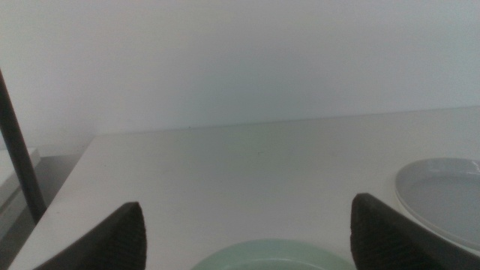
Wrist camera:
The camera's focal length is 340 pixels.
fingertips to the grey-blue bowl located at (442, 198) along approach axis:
26.8 centimeters
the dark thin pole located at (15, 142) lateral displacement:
left: 25.5 centimeters
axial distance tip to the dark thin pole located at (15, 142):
25.3 centimeters
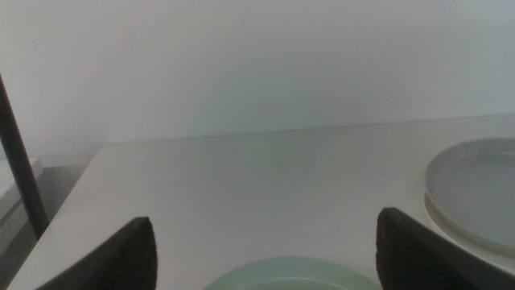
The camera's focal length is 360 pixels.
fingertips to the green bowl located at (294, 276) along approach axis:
17.7 centimeters
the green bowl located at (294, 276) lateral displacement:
right: 3.1 centimeters
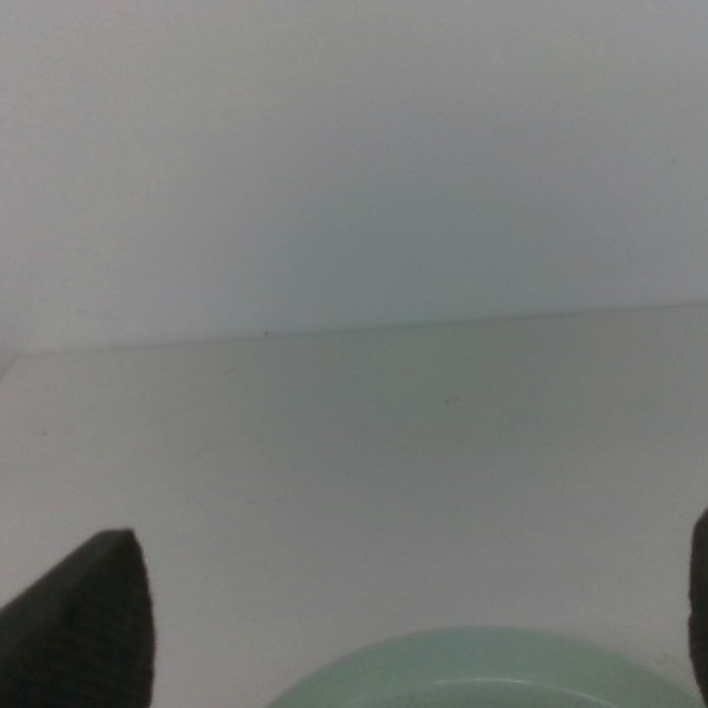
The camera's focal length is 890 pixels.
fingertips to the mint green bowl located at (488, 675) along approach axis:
17.8 centimeters
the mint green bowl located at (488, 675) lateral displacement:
right: 3.1 centimeters
